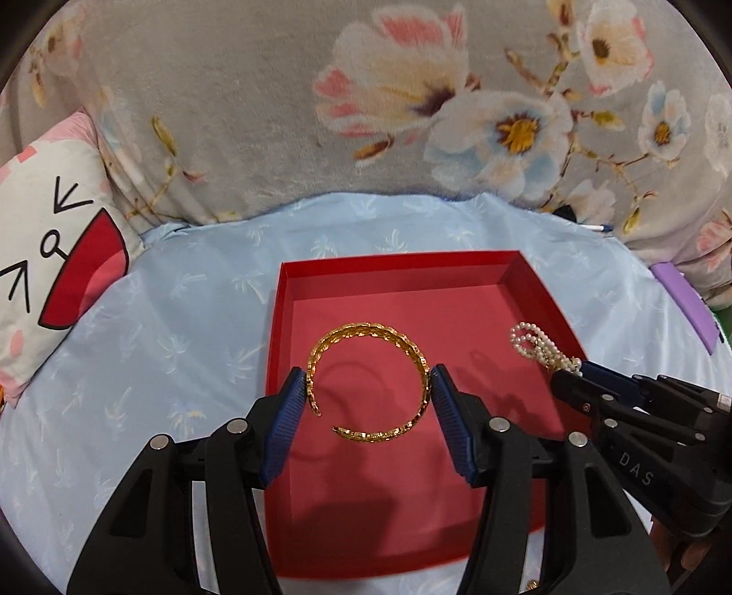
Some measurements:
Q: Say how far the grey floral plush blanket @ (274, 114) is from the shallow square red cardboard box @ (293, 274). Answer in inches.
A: 8.1 inches
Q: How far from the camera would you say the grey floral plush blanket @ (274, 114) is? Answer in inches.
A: 10.9 inches
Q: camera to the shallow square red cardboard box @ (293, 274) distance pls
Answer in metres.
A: 0.254 metres
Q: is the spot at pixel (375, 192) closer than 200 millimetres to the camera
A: no
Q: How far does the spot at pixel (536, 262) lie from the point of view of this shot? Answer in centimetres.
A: 30.5 centimetres
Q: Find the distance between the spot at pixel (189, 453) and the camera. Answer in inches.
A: 2.5 inches
